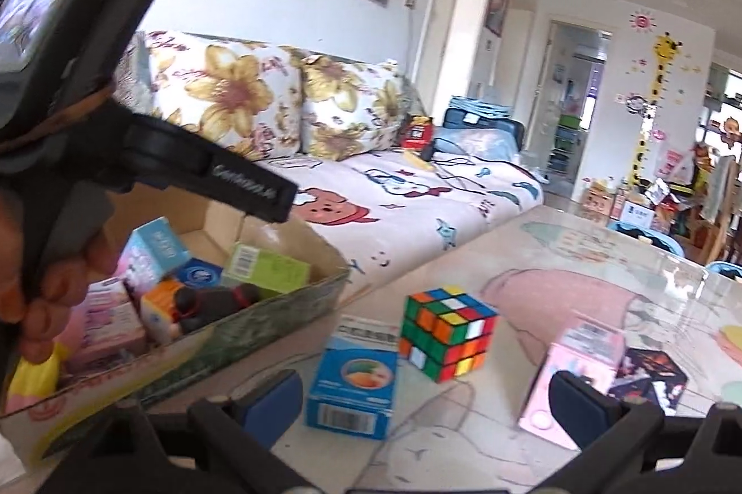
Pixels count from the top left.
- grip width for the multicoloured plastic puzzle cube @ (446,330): 6.2 cm.
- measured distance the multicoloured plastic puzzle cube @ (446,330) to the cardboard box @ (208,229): 29.4 cm.
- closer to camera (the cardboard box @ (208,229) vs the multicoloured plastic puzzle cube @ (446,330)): The multicoloured plastic puzzle cube.
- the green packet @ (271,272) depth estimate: 30.0 cm.
